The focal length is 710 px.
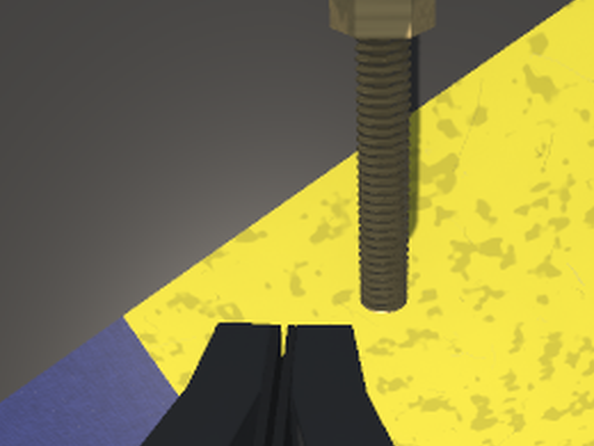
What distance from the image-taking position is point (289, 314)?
19.2 centimetres

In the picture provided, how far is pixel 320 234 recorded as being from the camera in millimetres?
178

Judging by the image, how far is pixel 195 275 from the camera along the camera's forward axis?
0.617ft

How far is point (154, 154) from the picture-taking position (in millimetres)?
169

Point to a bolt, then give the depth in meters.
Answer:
[382,117], 0.144 meters

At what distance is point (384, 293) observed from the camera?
166 millimetres

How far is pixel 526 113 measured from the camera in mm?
158

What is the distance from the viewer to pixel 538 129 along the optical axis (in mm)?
159
